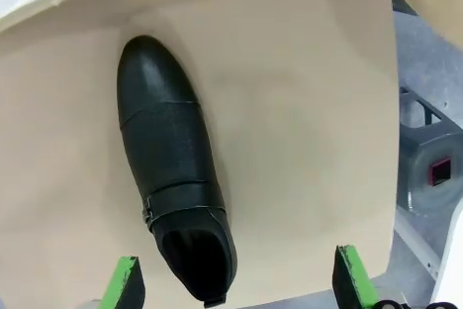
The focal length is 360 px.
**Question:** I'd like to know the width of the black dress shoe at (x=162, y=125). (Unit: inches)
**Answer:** about 3.0 inches

